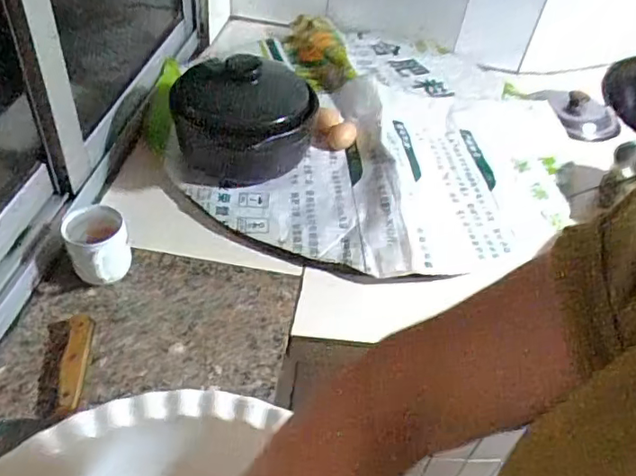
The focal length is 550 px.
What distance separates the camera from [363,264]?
75.9 centimetres

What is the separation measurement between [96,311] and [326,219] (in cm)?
33.7

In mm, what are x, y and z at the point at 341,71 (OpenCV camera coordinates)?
(51, -364, 1213)

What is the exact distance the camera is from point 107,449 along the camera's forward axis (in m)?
0.45

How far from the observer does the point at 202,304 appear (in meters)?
0.69

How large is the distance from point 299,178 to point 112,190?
0.957 ft

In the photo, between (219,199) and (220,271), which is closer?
(220,271)

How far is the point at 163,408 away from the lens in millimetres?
462

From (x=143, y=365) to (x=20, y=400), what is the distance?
0.440ft

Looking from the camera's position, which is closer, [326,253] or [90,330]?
[90,330]

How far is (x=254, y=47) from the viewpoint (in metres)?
1.21

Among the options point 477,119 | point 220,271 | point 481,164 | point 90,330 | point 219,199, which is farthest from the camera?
point 477,119

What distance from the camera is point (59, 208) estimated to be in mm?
788

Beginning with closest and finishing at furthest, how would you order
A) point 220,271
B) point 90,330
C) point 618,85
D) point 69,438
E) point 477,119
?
point 69,438
point 90,330
point 220,271
point 477,119
point 618,85

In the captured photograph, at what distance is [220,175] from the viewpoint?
0.88 metres

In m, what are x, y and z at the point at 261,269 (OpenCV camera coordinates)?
(-0.078, 0.044, 0.760)

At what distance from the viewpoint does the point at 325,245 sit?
779mm

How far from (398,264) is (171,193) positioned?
1.207ft

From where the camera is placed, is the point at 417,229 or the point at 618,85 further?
the point at 618,85

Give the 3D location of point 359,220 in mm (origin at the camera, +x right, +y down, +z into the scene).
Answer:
(59, -25, 799)

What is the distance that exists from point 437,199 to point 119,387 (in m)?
0.54

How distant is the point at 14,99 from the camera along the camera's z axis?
0.70 meters

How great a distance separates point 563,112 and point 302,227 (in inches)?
27.00
